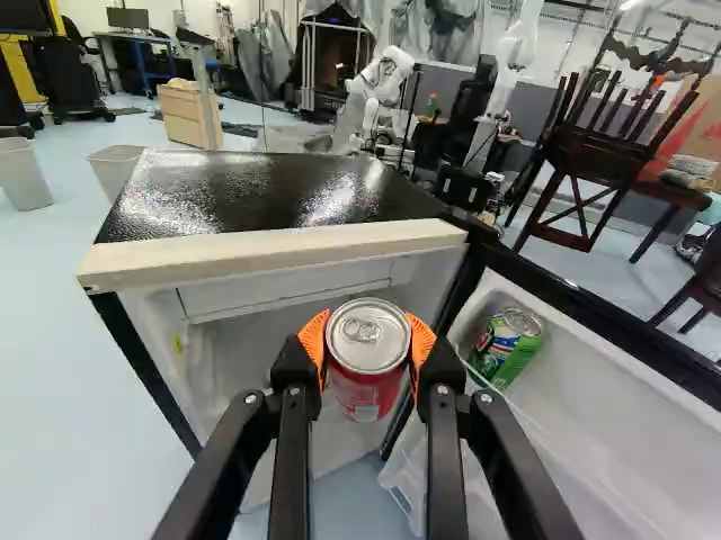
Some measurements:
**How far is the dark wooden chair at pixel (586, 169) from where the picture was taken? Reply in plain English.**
Around 156 cm.

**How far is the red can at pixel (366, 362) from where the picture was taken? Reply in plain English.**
Around 14 cm.

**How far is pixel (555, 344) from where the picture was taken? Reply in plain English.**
Around 35 cm.

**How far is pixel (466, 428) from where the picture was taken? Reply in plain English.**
Around 12 cm.

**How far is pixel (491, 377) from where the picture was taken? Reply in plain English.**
Around 37 cm.

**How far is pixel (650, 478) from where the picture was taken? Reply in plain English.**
Around 30 cm.

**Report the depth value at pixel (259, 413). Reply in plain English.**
Somewhere near 12 cm.

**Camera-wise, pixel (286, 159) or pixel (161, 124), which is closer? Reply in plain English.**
Pixel (286, 159), it seems.

